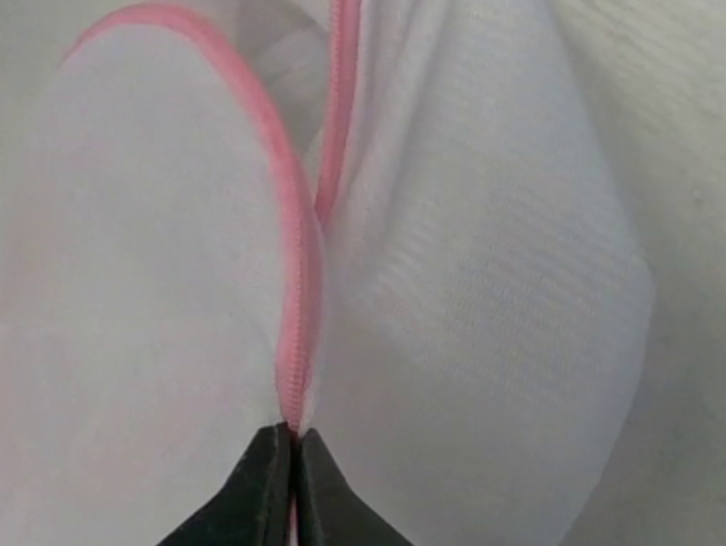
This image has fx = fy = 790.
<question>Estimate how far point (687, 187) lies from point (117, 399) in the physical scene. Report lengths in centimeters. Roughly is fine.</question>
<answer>14</answer>
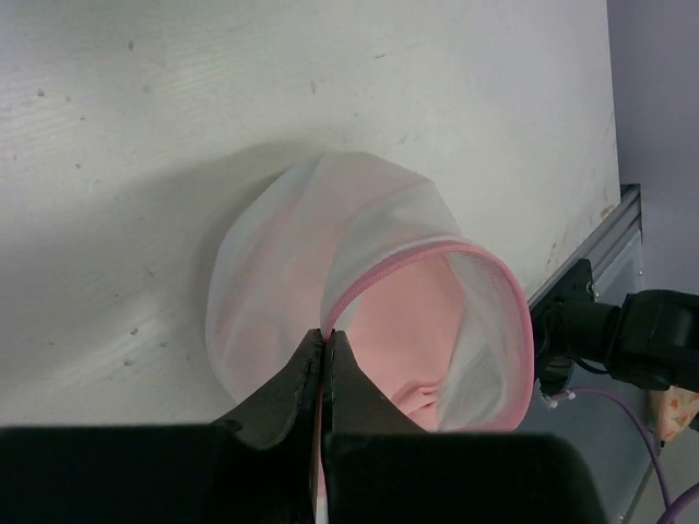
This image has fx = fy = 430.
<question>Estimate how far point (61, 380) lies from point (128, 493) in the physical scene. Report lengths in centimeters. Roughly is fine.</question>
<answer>20</answer>
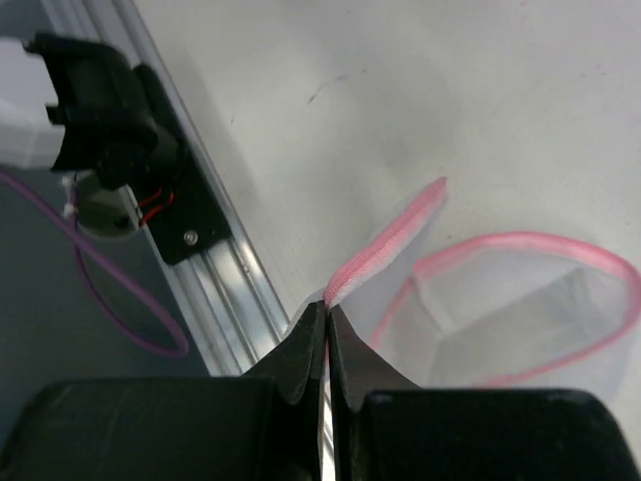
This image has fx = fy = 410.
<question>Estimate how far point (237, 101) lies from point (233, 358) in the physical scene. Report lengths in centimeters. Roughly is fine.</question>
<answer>24</answer>
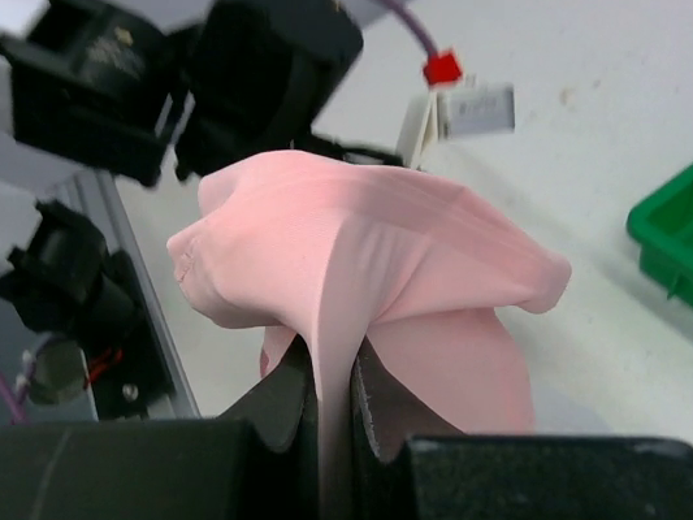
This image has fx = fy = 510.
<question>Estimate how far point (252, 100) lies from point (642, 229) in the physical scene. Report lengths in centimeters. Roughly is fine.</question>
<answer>27</answer>
